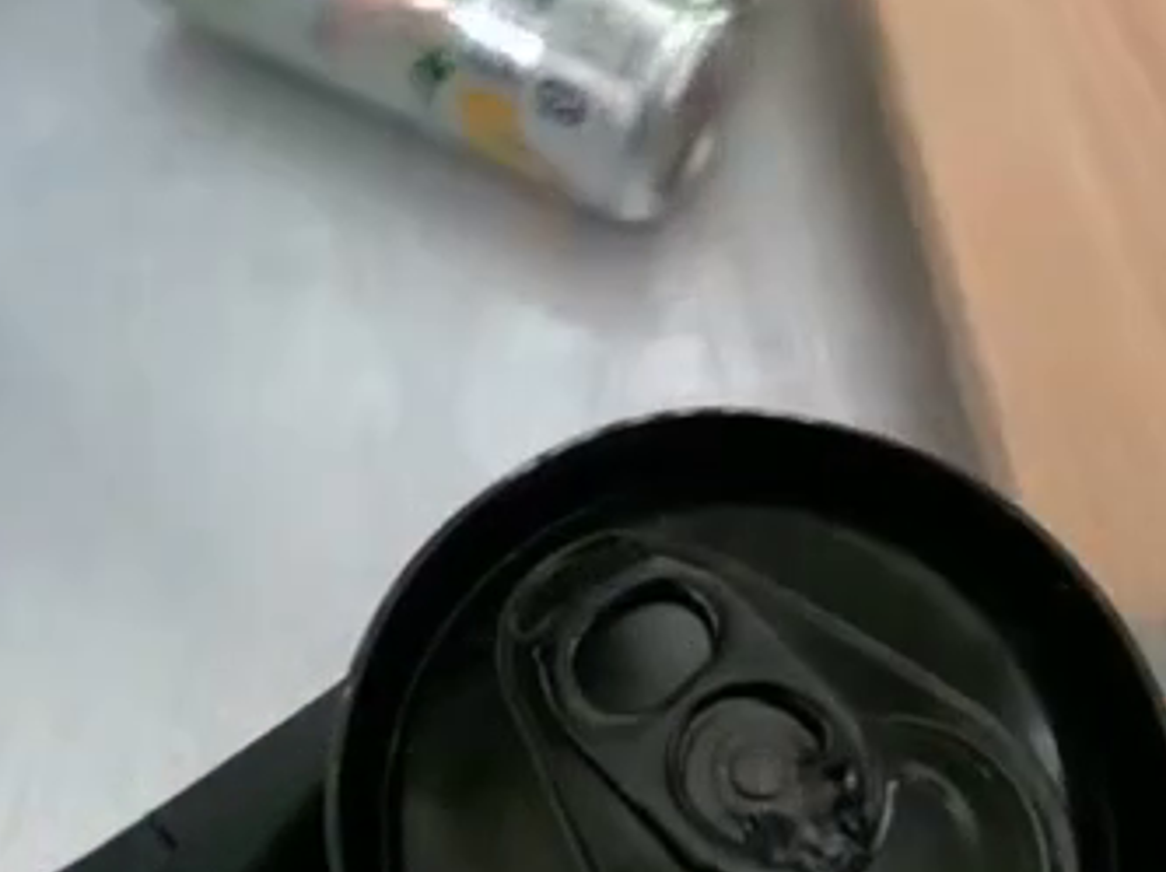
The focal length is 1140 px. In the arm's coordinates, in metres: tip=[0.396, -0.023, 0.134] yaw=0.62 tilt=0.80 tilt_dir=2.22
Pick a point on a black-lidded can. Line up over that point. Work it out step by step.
Black-lidded can: at (761, 817)
Where the gripper would land: (713, 732)
Gap right in the picture ≈ 0.000 m
Gap up in the picture ≈ -0.015 m
Picture right, in the arm's axes = (cos(yaw), sin(yaw)) = (cos(0.62), sin(0.62)) = (0.814, 0.581)
Picture up, in the arm's axes = (-sin(yaw), cos(yaw)) = (-0.581, 0.814)
Move = gap right × picture right + gap up × picture up = 0.000 × (0.814, 0.581) + (-0.015) × (-0.581, 0.814) = (0.009, -0.012) m
Goal = tip + move = (0.396, -0.023) + (0.009, -0.012) = (0.405, -0.035) m
Length of the move = √(0.009² + (-0.012)²) = 0.015 m
Lined up to begin with (within 0.02 m)? 0.015 < 0.02, so yes
